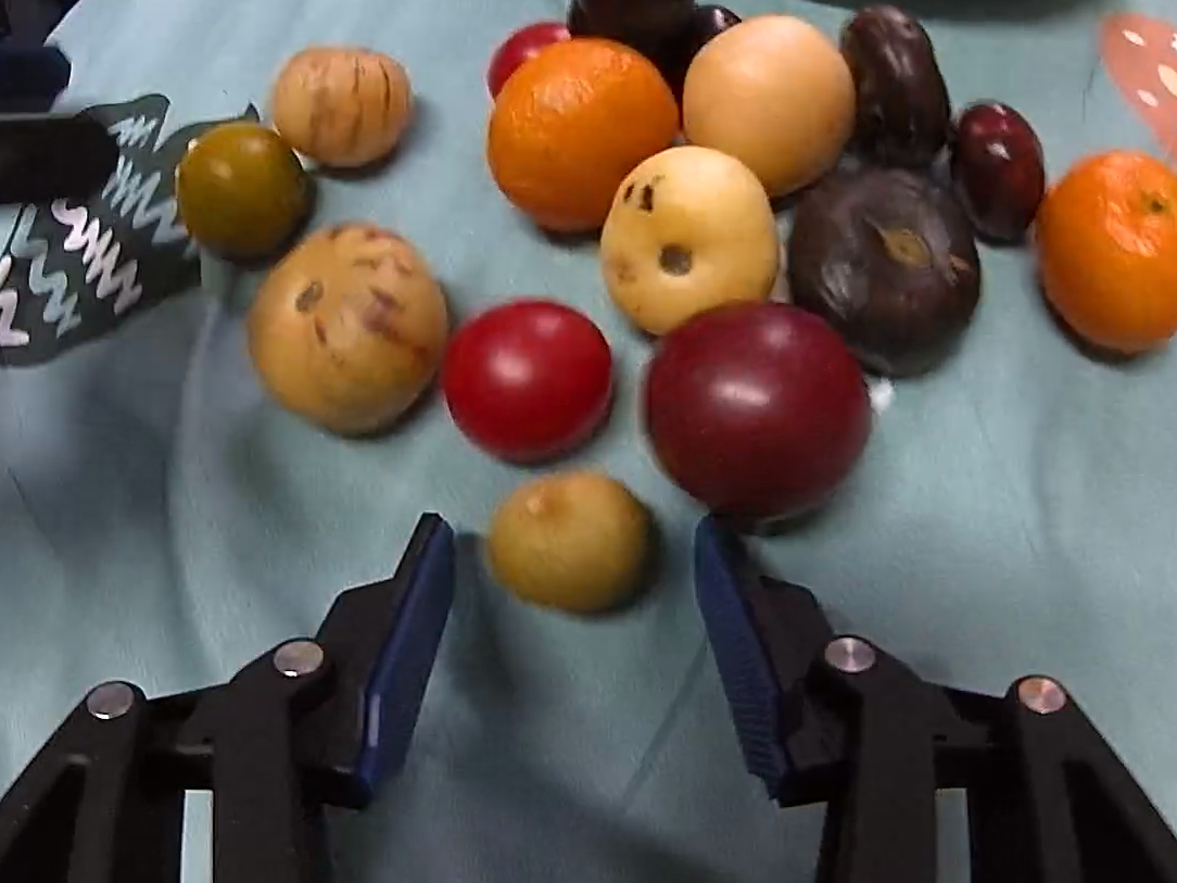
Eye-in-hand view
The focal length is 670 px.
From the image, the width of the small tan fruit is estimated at 3 cm.
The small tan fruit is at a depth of 11 cm.
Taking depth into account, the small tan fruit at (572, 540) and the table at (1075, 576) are 10 cm apart.
